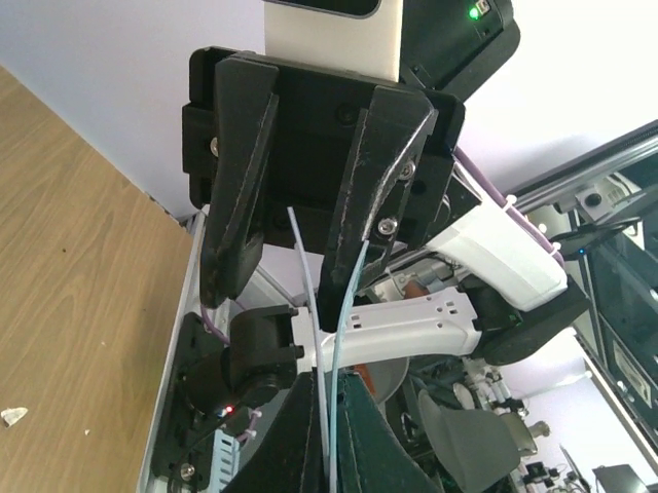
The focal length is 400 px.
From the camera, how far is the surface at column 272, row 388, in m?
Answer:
Roughly 0.386 m.
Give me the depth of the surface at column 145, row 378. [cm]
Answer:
Roughly 42.2 cm.
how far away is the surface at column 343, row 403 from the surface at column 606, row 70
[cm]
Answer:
Roughly 69.9 cm.
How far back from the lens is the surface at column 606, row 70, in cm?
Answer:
Roughly 57.3 cm.
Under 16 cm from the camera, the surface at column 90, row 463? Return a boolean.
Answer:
False
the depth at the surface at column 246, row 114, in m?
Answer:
Roughly 0.110 m.
